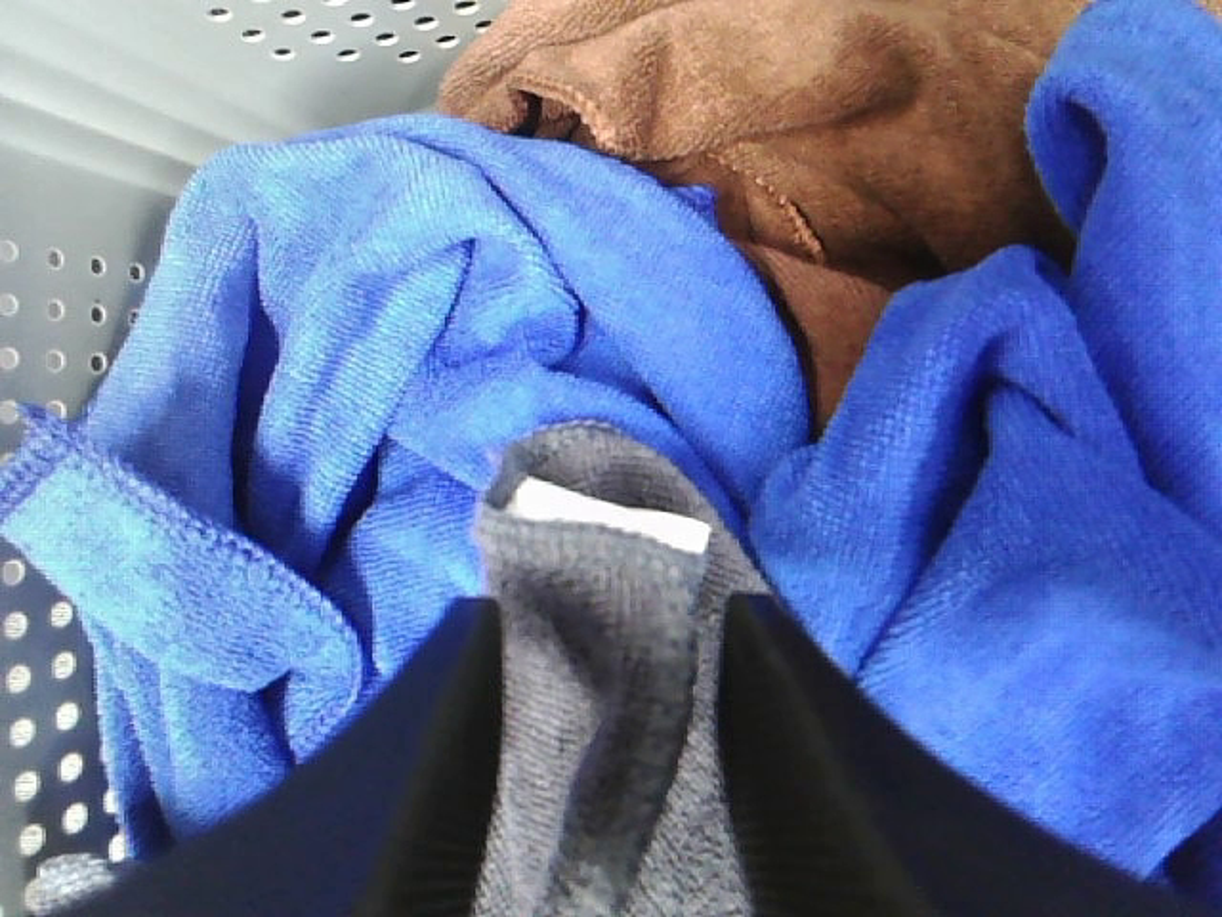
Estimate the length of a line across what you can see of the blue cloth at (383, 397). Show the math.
Real size ≈ 13.2 cm
Edge pixels: (53, 579), (712, 217)
Size in the image = √((712 − 53)² + (579 − 217)²) = 752 px
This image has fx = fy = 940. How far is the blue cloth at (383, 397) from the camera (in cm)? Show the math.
Distance = focal length × real size / size in the image = 940 × 13.2 / 752 = 16.5 cm
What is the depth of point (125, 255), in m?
0.207
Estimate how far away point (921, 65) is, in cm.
18.5
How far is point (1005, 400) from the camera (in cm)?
13.1
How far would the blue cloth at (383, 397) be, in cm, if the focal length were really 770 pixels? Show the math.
Distance = focal length × real size / size in the image = 770 × 13.2 / 752 = 13.5 cm
